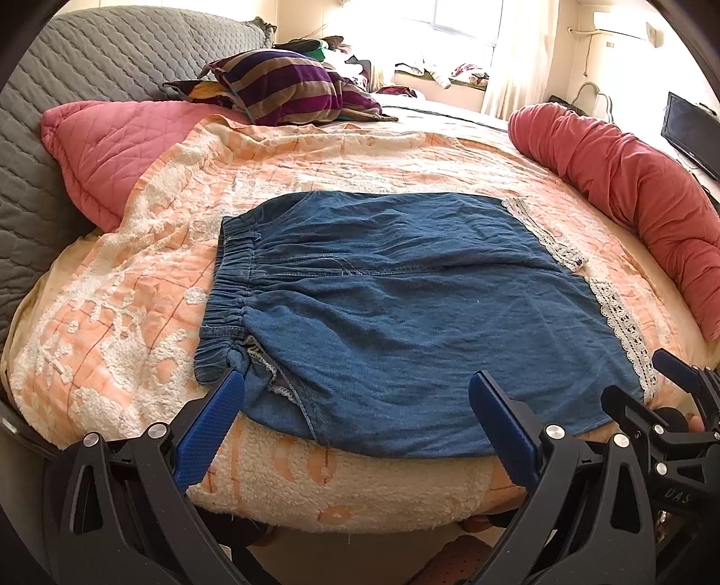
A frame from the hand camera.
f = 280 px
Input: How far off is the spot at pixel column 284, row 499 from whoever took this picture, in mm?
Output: 145mm
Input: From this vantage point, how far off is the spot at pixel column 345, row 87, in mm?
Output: 711mm
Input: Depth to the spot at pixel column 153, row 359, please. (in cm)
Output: 18.0cm
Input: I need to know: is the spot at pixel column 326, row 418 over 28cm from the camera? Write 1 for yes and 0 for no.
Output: 0
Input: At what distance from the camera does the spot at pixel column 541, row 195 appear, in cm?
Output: 53.7cm
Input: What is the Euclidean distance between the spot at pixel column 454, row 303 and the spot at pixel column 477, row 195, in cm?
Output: 30.3cm
